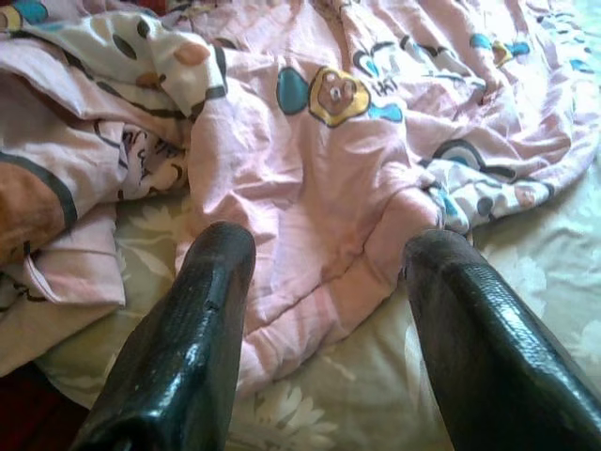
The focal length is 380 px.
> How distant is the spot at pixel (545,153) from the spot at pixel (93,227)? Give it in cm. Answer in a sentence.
The direct distance between the spot at pixel (93,227) and the spot at pixel (545,153) works out to 50.3 cm.
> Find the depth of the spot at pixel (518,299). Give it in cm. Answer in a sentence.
The range from the camera to the spot at pixel (518,299) is 6.5 cm.
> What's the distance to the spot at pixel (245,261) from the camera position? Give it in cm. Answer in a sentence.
The spot at pixel (245,261) is at a depth of 9.0 cm.
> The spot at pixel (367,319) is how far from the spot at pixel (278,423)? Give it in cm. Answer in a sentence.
The distance of the spot at pixel (278,423) from the spot at pixel (367,319) is about 11.3 cm.
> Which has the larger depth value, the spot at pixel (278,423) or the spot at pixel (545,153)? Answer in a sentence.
Measured from the camera, the farther of the spot at pixel (278,423) and the spot at pixel (545,153) is the spot at pixel (545,153).
